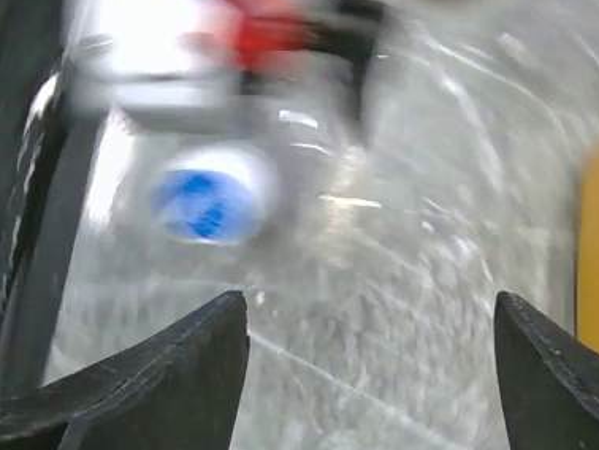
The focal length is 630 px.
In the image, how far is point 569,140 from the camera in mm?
517

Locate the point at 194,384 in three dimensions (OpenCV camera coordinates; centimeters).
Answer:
(-1.8, 2.8, 11.3)

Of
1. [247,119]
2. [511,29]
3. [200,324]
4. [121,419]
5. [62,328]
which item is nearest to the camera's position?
[121,419]

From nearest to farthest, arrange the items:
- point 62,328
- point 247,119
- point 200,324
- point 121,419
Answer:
point 121,419 < point 200,324 < point 247,119 < point 62,328

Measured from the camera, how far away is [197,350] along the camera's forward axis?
11.4cm

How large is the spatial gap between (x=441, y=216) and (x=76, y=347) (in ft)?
0.933

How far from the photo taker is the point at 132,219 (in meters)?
0.470

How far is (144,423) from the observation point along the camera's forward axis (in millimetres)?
93

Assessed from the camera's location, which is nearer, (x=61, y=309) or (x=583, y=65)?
(x=61, y=309)

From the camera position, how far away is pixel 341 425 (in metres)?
0.462

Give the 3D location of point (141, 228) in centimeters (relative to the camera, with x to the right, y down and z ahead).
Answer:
(-11.2, 0.3, 47.0)

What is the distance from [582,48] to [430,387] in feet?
1.080

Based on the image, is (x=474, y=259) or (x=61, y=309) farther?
(x=474, y=259)

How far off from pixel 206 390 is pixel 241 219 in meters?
0.091

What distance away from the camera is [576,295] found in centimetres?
49.5

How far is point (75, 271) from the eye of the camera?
0.461m

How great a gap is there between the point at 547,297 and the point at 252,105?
0.374m

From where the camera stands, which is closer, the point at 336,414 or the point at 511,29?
the point at 336,414

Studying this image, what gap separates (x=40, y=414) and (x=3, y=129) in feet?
1.425

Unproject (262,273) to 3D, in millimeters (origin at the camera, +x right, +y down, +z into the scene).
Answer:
(-27, 36, 473)

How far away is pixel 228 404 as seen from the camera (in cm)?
13.3

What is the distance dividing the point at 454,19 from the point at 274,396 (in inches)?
13.45

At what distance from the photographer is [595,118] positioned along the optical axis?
0.523 meters
